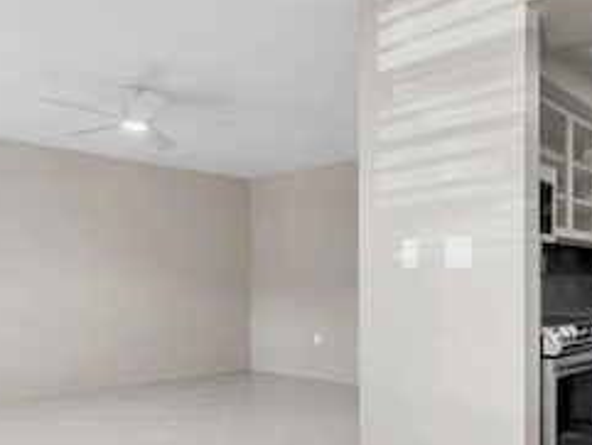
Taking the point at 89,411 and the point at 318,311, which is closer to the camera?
the point at 89,411

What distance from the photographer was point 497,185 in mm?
2368

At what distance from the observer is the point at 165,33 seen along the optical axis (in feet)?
11.1

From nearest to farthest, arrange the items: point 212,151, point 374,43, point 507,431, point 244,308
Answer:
point 507,431 → point 374,43 → point 212,151 → point 244,308

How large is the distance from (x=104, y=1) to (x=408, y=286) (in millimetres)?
1960

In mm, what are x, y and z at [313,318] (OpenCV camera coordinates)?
(211, 1137, 6938)

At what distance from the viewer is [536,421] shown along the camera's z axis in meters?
2.30

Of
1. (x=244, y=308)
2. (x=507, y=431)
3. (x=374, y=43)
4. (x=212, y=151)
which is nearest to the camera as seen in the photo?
(x=507, y=431)

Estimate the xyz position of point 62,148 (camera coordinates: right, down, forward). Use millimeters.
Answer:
(-2282, -691, 6116)

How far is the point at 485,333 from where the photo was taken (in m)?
2.36

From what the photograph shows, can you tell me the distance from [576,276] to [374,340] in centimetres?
228

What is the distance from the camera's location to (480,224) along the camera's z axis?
240cm

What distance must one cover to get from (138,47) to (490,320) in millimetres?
2486

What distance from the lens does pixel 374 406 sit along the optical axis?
106 inches

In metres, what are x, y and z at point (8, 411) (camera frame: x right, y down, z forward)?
(-2.43, 1.63, 5.13)

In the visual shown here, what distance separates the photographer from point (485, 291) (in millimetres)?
2369

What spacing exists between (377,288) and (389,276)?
0.09 m

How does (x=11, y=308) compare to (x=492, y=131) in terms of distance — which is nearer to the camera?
(x=492, y=131)

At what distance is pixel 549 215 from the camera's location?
3.06 metres

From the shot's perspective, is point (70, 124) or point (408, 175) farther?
point (70, 124)

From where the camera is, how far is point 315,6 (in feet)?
9.93

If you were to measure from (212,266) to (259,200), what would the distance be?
1032 millimetres

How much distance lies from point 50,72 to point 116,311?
10.1 ft
